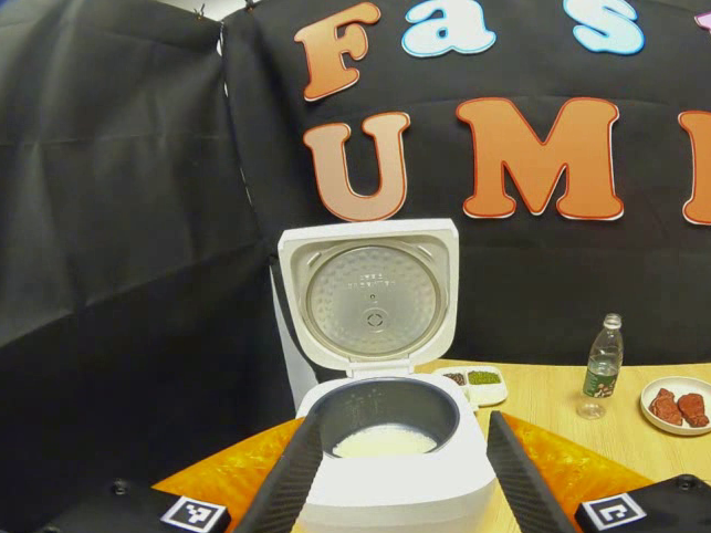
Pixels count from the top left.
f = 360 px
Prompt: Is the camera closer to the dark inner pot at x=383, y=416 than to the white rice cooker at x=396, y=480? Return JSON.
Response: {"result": false}

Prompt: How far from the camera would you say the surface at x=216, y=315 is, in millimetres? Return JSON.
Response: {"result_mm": 921}

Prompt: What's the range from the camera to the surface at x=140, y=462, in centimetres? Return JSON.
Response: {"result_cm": 61}

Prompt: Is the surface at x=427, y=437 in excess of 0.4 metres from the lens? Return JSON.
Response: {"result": true}

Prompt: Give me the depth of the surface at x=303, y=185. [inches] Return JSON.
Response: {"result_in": 41}

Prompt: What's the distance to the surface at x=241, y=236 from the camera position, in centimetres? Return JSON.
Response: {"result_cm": 104}

